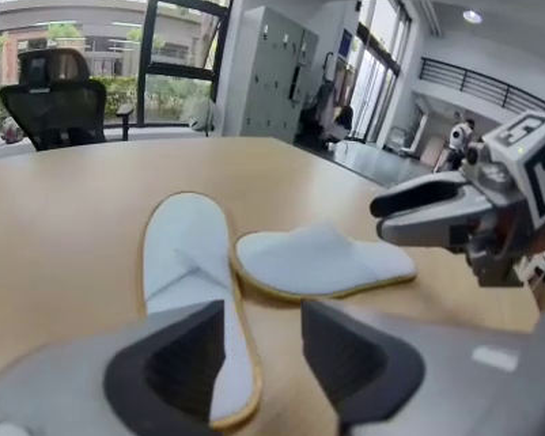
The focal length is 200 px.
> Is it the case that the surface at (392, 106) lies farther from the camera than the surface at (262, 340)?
Yes.
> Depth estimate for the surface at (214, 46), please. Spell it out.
One hundred ninety centimetres.
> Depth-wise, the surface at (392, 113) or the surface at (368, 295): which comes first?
The surface at (368, 295).
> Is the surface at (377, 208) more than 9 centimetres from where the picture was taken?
Yes.
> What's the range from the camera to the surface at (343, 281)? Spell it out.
Twenty-three centimetres.
